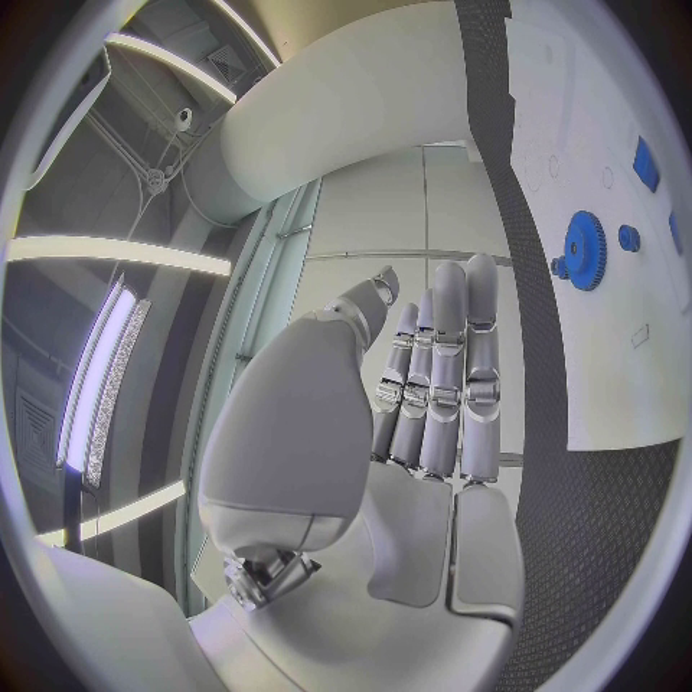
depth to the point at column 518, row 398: 73 centimeters
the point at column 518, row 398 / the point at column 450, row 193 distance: 115 centimeters
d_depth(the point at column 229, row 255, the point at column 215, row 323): 29 centimeters
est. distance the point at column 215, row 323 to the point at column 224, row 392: 50 centimeters
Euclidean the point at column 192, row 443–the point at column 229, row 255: 148 centimeters
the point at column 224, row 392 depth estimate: 153 centimeters
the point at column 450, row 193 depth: 113 centimeters
